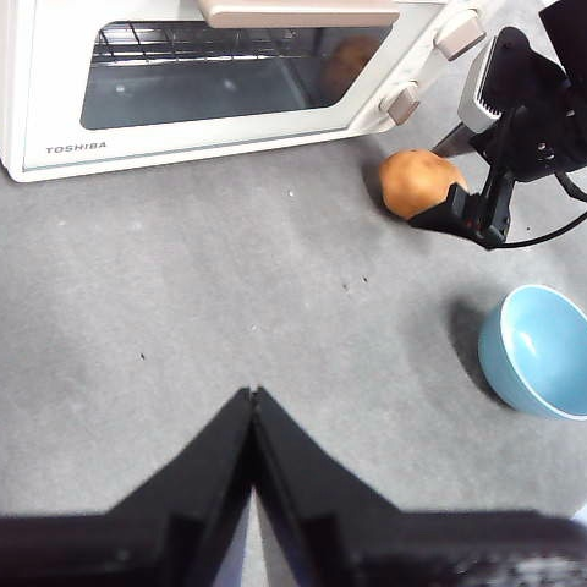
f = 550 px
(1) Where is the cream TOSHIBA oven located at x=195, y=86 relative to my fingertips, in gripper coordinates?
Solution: It's 4.9 centimetres left, 7.1 centimetres up and 39.5 centimetres forward.
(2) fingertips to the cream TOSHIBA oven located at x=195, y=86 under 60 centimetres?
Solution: yes
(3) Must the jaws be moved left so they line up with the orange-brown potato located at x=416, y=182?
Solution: no
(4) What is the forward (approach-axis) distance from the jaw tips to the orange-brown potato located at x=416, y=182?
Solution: 40.0 centimetres in the pointing direction.
